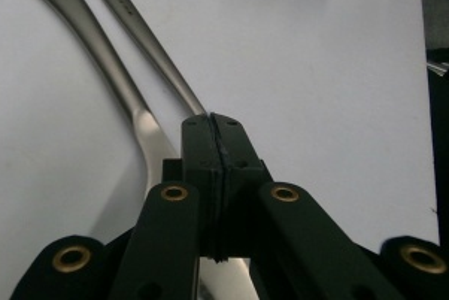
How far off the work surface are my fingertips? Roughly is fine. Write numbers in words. Twenty-six millimetres.
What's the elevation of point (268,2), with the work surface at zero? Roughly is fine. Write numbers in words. Zero millimetres.
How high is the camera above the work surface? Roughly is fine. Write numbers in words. One hundred twenty-five millimetres.
